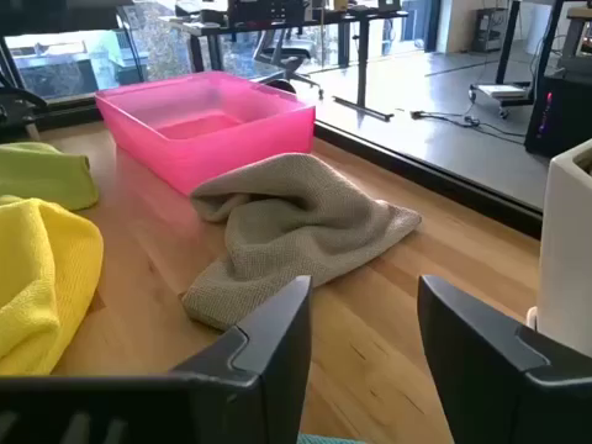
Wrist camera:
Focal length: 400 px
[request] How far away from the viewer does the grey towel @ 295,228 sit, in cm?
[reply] Roughly 32.7 centimeters.
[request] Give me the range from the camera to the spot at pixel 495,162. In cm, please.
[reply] Roughly 244.3 centimeters.
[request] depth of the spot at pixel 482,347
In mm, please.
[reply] Roughly 68 millimeters.
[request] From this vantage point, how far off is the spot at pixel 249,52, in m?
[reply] Roughly 3.703 meters.
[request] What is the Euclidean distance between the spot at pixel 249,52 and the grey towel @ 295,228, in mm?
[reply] Roughly 3739 millimeters.
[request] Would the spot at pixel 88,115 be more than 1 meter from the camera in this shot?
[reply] Nope.
